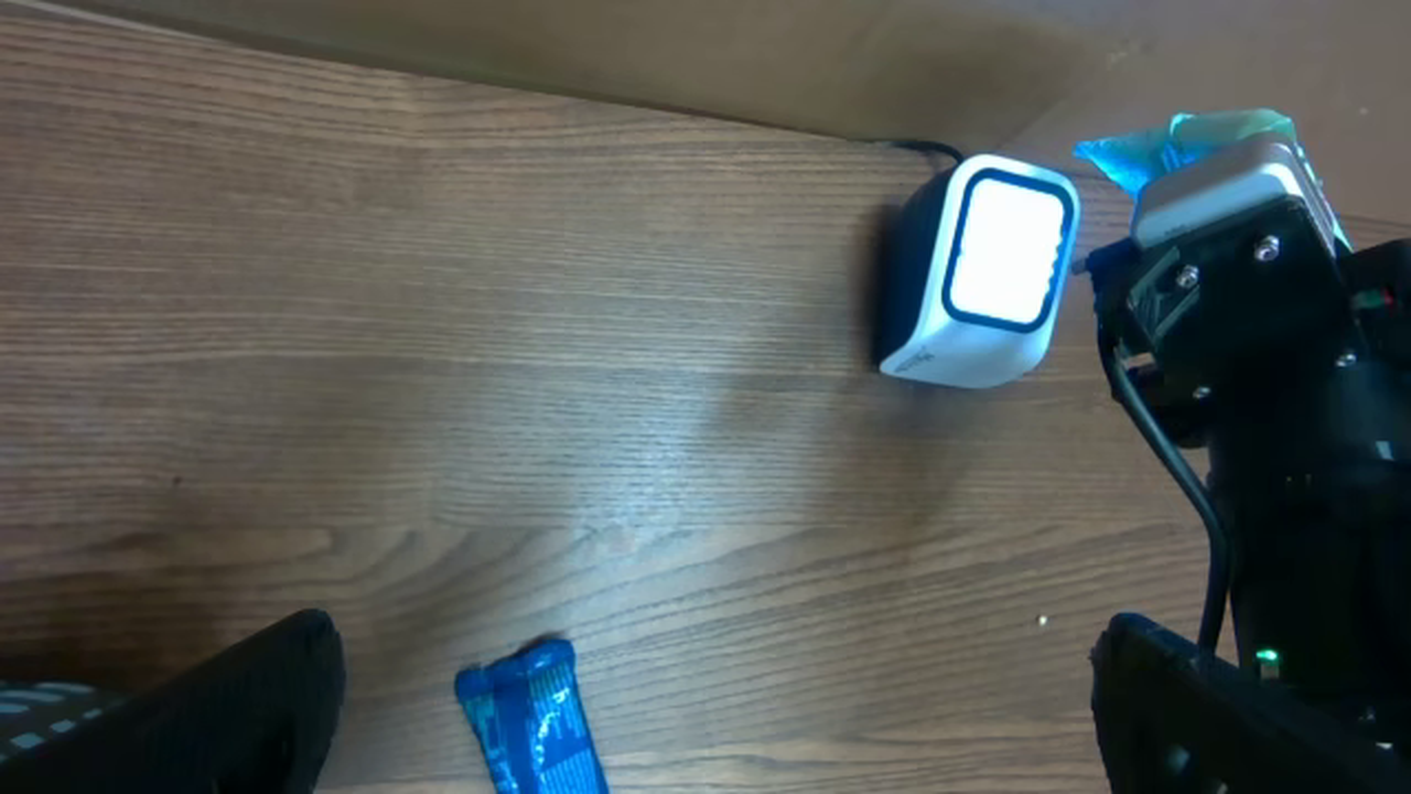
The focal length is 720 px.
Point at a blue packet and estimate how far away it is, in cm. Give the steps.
Pixel: (516, 695)
Endpoints: (479, 740), (582, 715)
Size in pixels = sqrt((582 - 479)**2 + (740 - 715)**2) = 106 px
Real size ~ 5.1 cm
Depth = focal length * real size / size in pixels = 720 * 5.1 / 106 = 34.6 cm
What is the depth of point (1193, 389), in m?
0.256
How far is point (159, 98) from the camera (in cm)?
36.8
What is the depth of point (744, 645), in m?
0.409
